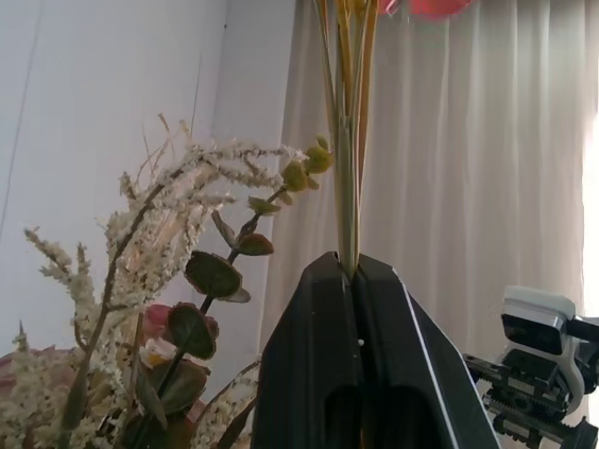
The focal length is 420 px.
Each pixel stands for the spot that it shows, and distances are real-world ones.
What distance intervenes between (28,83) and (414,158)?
883mm

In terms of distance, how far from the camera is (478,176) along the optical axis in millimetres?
1104

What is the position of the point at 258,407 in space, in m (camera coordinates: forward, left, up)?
(0.061, 0.006, -0.027)

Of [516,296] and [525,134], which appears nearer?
[516,296]

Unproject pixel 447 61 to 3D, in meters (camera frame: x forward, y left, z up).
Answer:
(1.151, -0.405, 0.449)

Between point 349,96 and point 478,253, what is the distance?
3.589 feet

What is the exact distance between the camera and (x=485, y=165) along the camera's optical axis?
1105 mm

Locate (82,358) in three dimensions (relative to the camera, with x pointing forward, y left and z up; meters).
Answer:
(0.125, 0.066, -0.041)

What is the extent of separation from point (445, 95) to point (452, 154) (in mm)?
167

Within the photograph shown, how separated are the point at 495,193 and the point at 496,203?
0.084ft

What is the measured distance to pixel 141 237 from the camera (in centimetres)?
13.1

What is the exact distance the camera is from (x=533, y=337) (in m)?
0.283

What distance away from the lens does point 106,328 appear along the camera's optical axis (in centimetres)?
12.6

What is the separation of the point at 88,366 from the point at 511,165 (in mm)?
1170

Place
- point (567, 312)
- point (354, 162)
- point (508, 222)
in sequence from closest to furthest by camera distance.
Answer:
1. point (354, 162)
2. point (567, 312)
3. point (508, 222)

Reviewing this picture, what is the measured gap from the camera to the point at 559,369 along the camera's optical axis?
28.3 centimetres

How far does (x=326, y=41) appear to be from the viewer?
0.094m

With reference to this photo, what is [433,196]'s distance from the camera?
111.4 centimetres

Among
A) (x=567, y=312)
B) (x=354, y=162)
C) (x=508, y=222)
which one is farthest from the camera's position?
(x=508, y=222)

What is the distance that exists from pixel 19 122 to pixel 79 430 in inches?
29.25

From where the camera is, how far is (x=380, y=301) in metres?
0.073

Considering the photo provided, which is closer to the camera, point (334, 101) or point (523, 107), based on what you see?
point (334, 101)

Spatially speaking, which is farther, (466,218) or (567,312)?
(466,218)
